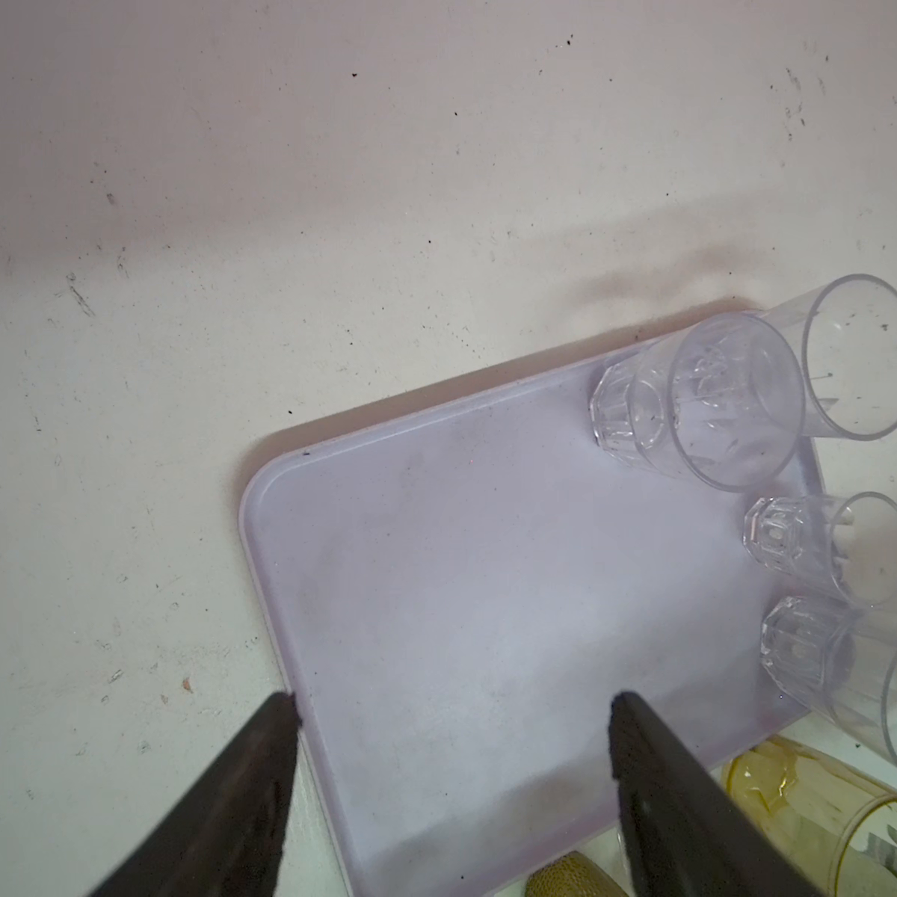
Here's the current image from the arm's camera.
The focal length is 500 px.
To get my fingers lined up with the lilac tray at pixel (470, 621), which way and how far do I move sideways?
13 mm right

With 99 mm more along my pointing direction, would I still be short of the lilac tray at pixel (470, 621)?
yes

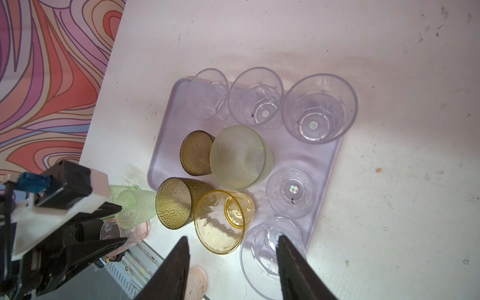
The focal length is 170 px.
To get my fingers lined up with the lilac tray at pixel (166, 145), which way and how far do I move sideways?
156 mm left

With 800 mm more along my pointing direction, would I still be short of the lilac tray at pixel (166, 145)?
no

